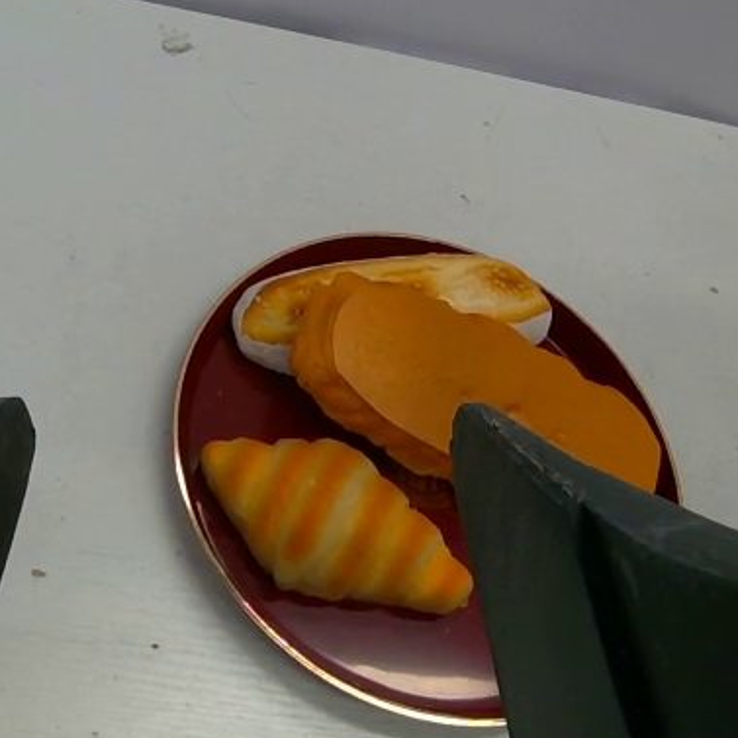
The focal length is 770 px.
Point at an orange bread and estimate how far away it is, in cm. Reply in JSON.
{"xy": [390, 363], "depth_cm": 40.7}
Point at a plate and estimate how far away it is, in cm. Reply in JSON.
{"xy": [417, 666], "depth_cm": 38.5}
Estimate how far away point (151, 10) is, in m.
0.65
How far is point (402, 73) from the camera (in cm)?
66.8
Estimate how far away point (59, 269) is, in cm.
48.5
